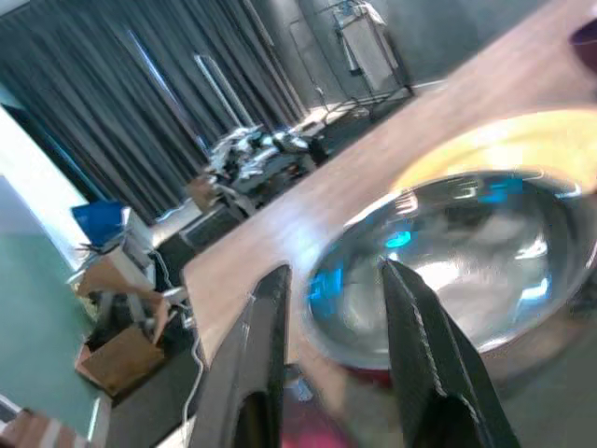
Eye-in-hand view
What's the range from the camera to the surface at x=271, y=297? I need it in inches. 3.4 in.
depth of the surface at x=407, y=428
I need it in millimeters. 76 mm.
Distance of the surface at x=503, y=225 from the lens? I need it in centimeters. 22.8 cm.
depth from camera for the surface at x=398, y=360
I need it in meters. 0.085 m.
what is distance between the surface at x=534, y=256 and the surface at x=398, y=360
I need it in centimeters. 15.4 cm.
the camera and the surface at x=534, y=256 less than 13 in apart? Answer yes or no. Yes.
